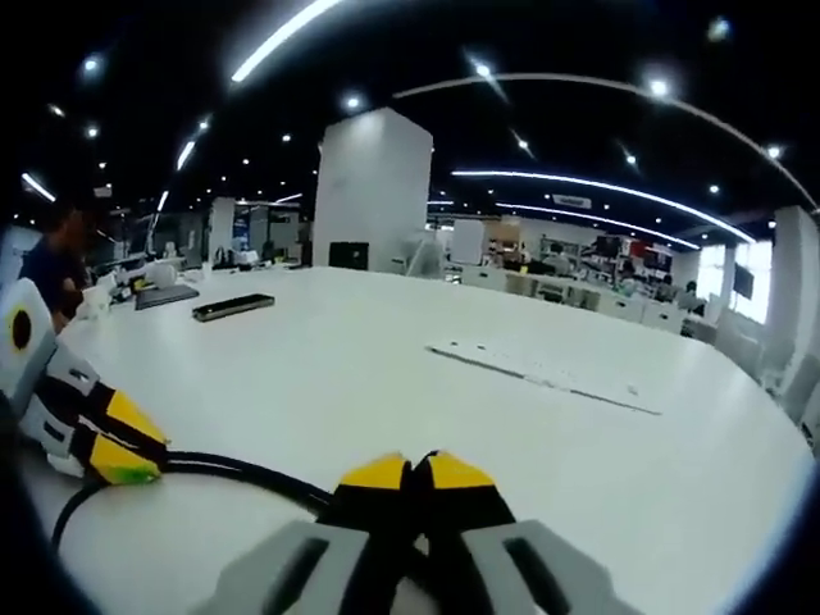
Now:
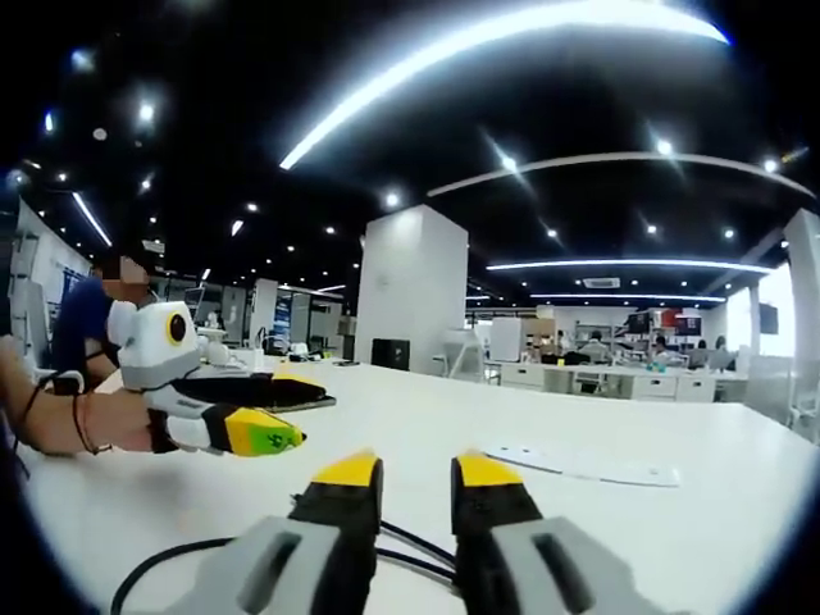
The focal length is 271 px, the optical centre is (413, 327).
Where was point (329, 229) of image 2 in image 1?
[286, 137]
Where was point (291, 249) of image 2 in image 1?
[246, 162]
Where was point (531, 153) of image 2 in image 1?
[507, 62]
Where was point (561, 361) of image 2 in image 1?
[525, 269]
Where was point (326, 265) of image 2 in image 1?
[283, 175]
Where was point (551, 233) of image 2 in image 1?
[522, 144]
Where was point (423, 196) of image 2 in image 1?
[387, 98]
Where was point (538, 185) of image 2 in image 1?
[512, 94]
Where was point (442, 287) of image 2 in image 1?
[403, 190]
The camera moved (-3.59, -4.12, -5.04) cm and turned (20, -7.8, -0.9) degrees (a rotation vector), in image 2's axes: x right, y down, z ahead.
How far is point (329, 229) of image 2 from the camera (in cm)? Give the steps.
Match in image 1: (286, 137)
Lens distortion: too large to triangulate
Depth by eye ~ 405.9 cm
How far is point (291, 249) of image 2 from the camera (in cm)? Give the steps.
Match in image 1: (246, 162)
Lens distortion: too large to triangulate
Depth by eye ~ 467.0 cm
